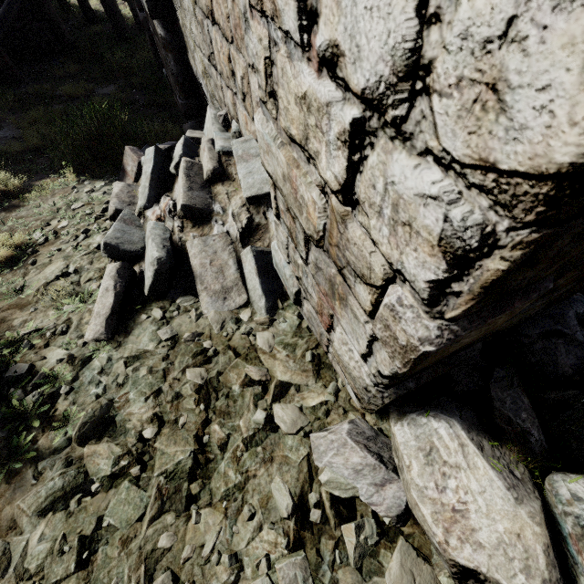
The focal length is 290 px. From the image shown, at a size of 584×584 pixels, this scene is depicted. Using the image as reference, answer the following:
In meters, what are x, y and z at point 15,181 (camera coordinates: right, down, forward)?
(-3.81, -1.53, 4.02)

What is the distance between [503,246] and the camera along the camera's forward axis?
518mm

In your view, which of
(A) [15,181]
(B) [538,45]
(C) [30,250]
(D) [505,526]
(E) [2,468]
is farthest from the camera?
(A) [15,181]

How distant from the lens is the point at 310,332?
2182 millimetres

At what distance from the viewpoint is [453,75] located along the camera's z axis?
18.4 inches

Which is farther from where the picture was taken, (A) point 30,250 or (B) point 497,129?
(A) point 30,250

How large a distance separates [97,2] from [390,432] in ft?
73.0

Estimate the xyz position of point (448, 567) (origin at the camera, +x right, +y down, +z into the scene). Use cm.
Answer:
(63, 112, 118)

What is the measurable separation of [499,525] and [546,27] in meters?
1.52

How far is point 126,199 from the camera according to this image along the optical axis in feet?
11.0

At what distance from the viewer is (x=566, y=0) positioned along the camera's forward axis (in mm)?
320

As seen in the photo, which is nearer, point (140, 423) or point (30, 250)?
point (140, 423)

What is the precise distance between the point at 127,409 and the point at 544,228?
2.16 metres

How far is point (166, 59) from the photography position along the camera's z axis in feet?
14.4

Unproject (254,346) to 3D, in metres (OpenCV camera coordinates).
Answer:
(-0.28, 0.39, 2.12)

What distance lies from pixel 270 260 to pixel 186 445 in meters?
1.49

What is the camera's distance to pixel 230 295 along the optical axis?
93.8 inches

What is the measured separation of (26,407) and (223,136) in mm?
3024

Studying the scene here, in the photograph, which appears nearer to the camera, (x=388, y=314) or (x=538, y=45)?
(x=538, y=45)

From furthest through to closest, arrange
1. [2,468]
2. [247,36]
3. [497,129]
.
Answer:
1. [247,36]
2. [2,468]
3. [497,129]

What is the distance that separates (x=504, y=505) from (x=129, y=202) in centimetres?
394

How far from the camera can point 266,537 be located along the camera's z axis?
54.4 inches

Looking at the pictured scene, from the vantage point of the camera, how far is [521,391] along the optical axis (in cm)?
138
